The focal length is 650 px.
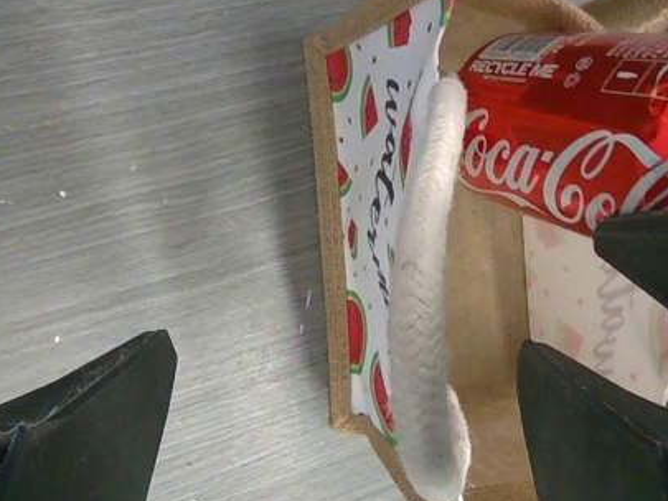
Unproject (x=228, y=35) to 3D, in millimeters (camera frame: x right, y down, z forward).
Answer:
(-55, -112, 341)

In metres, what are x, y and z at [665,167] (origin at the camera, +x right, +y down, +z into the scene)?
(0.082, -0.021, 0.157)

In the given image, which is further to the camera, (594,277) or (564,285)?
(564,285)

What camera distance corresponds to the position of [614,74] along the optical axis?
17.3cm

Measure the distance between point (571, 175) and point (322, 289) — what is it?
0.201m

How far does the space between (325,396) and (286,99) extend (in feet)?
0.551

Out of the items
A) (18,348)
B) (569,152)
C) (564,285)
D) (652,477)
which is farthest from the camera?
(564,285)

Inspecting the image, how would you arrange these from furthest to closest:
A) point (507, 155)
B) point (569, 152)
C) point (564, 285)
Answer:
point (564, 285) > point (507, 155) > point (569, 152)

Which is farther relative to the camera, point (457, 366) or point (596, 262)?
point (457, 366)

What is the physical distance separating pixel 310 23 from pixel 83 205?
15.3cm

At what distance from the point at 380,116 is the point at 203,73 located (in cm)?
12.2

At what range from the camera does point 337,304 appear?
1.146 ft

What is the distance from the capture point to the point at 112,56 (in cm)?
32.6

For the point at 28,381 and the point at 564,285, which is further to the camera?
the point at 564,285

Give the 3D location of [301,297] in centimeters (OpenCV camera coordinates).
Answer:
(-1.8, 2.7, 36.2)

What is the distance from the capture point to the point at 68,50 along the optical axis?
0.320 m

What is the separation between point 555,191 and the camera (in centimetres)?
19.3

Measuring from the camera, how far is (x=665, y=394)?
0.280 meters

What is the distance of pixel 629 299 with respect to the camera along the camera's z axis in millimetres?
305

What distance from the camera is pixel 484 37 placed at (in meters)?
0.243

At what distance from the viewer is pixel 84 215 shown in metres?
0.327

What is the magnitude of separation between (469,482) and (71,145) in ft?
0.812

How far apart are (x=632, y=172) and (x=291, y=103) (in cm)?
22.2
